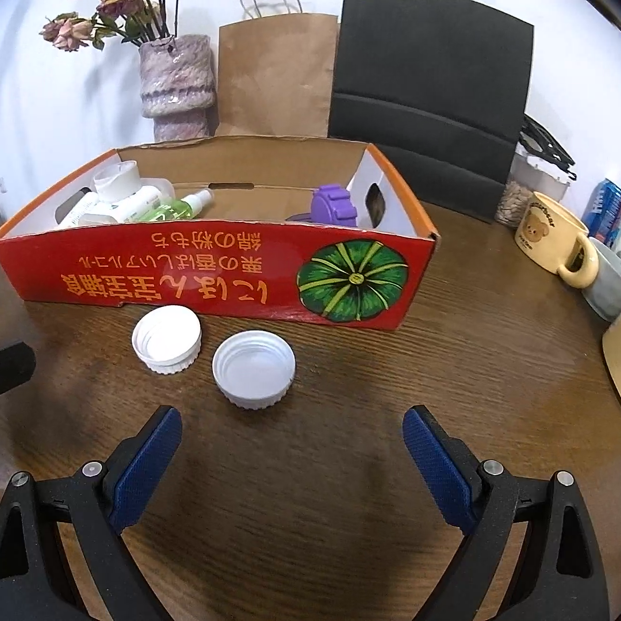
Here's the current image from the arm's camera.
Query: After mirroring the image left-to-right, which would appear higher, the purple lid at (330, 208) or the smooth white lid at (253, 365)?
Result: The purple lid.
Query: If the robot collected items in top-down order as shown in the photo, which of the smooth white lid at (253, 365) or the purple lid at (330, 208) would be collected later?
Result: The smooth white lid.
